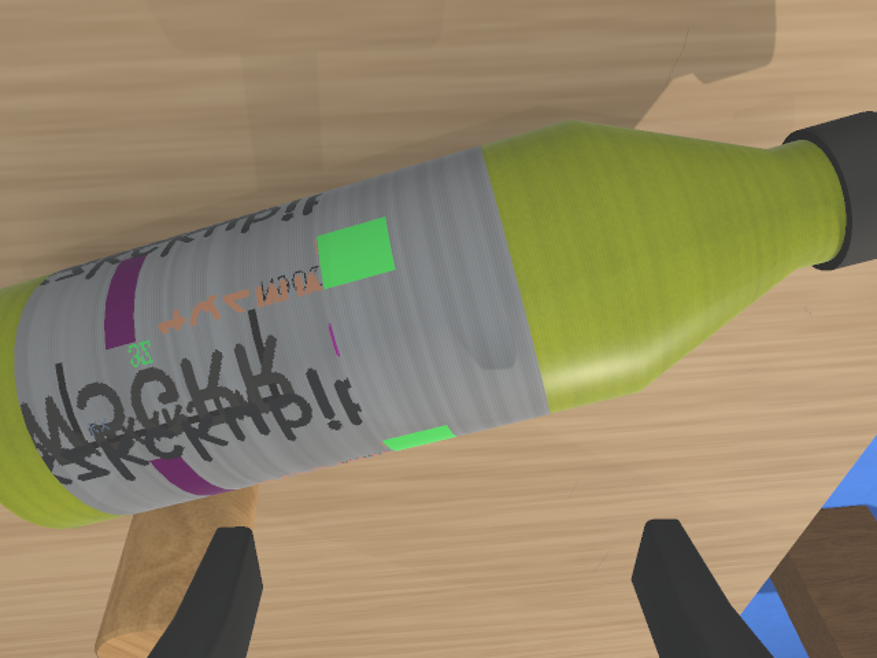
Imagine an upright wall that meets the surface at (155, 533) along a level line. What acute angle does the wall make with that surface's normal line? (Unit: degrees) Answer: 90
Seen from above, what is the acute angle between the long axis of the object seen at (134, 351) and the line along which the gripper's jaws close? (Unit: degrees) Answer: 17
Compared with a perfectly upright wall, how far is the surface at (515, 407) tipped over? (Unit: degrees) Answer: 76
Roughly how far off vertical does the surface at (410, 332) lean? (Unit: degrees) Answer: 59
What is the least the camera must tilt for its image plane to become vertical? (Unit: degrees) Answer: 47
